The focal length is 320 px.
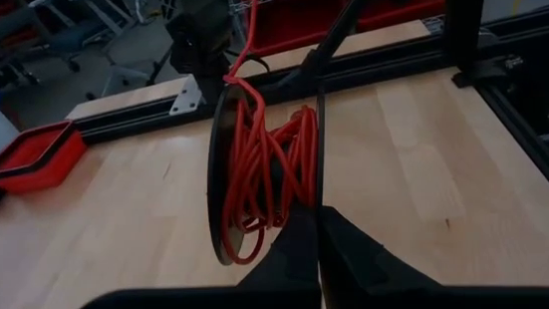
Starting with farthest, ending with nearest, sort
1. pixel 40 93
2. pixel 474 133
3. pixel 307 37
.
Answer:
pixel 40 93 → pixel 307 37 → pixel 474 133

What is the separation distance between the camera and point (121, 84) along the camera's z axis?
300.8 cm

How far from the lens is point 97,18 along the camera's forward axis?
266.6cm

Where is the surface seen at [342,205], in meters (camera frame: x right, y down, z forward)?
(0.069, 0.052, 0.324)

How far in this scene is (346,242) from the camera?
3.02 inches

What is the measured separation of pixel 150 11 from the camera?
4453 millimetres

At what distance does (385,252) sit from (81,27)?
3.225m

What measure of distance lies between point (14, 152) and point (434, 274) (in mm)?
649

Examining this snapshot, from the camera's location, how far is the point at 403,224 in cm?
28.8

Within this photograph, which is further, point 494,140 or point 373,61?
point 373,61

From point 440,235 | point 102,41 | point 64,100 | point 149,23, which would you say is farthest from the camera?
point 149,23

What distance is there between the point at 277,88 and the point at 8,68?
168.70 inches

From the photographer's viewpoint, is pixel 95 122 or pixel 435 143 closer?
pixel 435 143

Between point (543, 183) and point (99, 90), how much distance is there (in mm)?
3415

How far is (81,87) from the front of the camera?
3259 mm

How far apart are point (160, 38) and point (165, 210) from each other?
3684 mm

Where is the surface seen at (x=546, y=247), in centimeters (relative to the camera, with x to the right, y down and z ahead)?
(21.3, 7.3, 23.5)

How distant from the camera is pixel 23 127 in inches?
114.43

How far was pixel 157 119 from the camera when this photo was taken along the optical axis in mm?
542

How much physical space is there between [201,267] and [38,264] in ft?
0.729

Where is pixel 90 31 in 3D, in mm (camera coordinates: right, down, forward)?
(-1413, -944, 2577)

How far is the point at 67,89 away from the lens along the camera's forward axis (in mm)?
3356

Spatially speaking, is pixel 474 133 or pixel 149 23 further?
pixel 149 23
